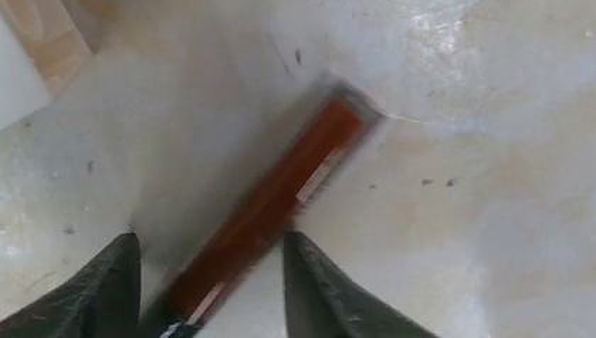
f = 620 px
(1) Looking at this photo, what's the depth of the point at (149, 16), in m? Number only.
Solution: 0.122
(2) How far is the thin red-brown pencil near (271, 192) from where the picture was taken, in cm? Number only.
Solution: 13.8
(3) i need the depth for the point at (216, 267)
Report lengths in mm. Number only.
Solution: 144
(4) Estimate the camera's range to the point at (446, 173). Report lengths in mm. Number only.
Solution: 145
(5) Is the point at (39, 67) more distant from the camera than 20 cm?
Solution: no
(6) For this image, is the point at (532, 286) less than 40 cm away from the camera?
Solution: yes
